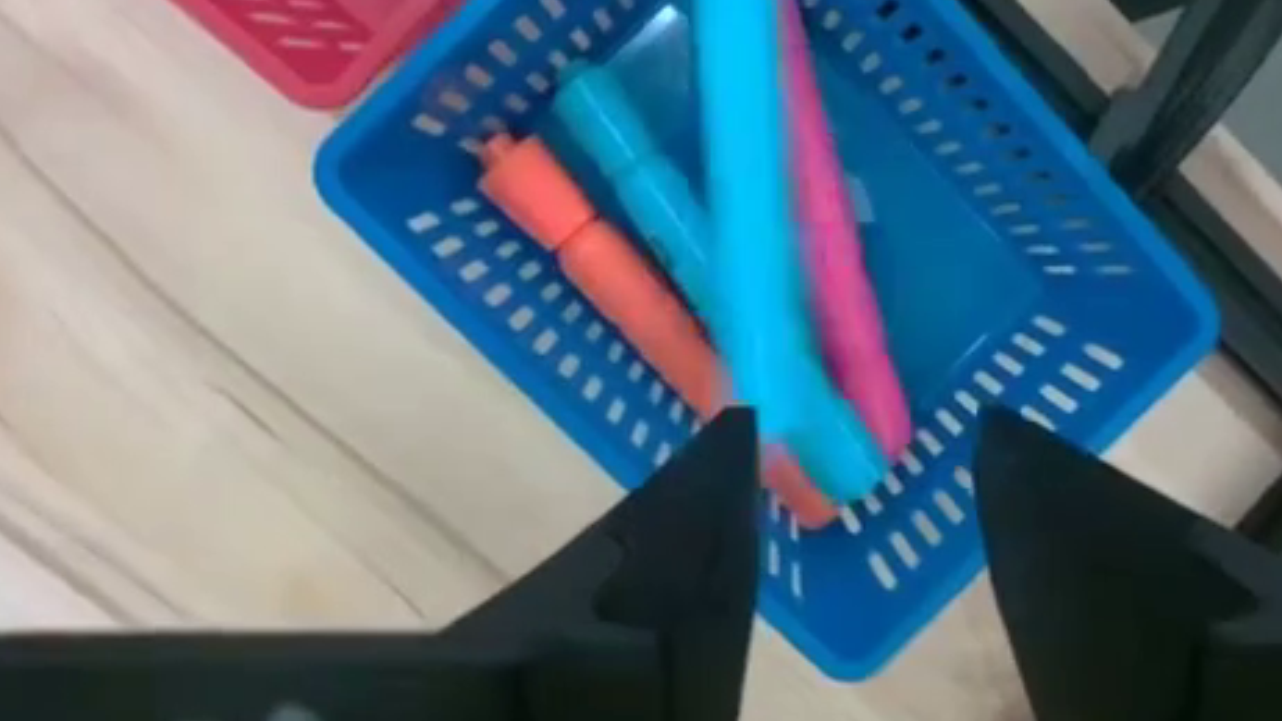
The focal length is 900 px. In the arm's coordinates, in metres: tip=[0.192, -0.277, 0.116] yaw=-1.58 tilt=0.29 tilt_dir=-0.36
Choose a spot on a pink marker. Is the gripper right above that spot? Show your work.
Pink marker: pixel (842, 295)
Spot straight below the gripper: (785, 328)
Error right in the picture ≈ 0.016 m
Error up in the picture ≈ 0.005 m
Picture right, in the arm's axes = (cos(yaw), sin(yaw)) = (cos(-1.58), sin(-1.58)) = (-0.009, -1.000)
Picture up, in the arm's axes = (-sin(yaw), cos(yaw)) = (1.000, -0.009)
Move = error right × picture right + error up × picture up = 0.016 × (-0.009, -1.000) + 0.005 × (1.000, -0.009) = (0.005, -0.016) m
New position = tip + move = (0.192, -0.277) + (0.005, -0.016) = (0.197, -0.293) m
Distance to move = √(0.005² + (-0.016)²) = 0.017 m
Lined up (within 0.02 m)? 0.017 < 0.02, so yes
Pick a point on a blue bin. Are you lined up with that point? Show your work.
Blue bin: pixel (1044, 303)
Spot straight below the gripper: (785, 328)
Error right in the picture ≈ 0.072 m
Error up in the picture ≈ 0.002 m
Picture right, in the arm's axes = (cos(yaw), sin(yaw)) = (cos(-1.58), sin(-1.58)) = (-0.009, -1.000)
Picture up, in the arm's axes = (-sin(yaw), cos(yaw)) = (1.000, -0.009)
Move = error right × picture right + error up × picture up = 0.072 × (-0.009, -1.000) + 0.002 × (1.000, -0.009) = (0.001, -0.072) m
New position = tip + move = (0.192, -0.277) + (0.001, -0.072) = (0.193, -0.349) m
Distance to move = √(0.001² + (-0.072)²) = 0.072 m
Lined up (within 0.02 m)? 0.072 ≥ 0.02, so no
